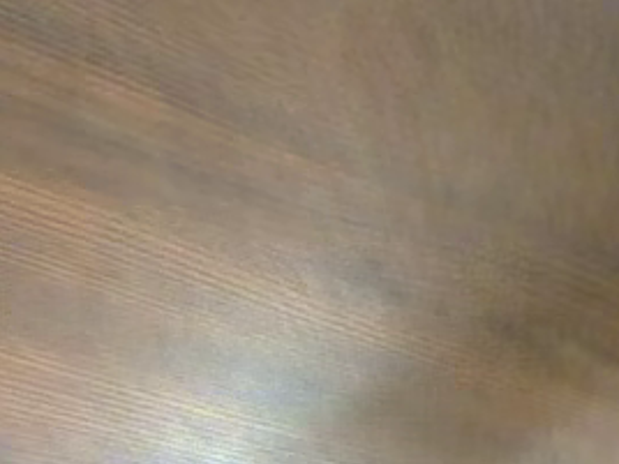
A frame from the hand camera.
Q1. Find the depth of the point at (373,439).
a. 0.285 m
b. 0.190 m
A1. a

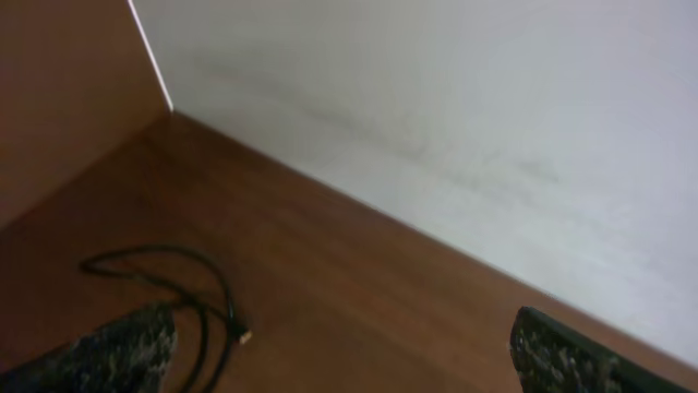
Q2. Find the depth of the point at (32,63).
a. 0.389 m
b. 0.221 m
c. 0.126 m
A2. a

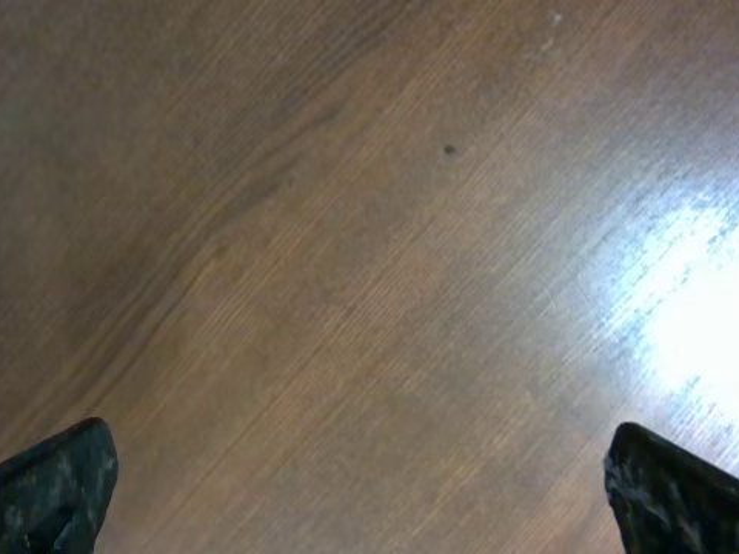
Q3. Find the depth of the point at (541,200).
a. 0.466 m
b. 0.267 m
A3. b

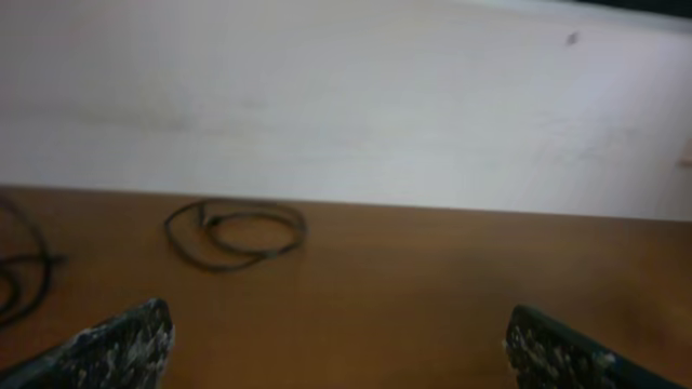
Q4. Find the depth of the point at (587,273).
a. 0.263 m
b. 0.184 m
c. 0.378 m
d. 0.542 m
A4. d

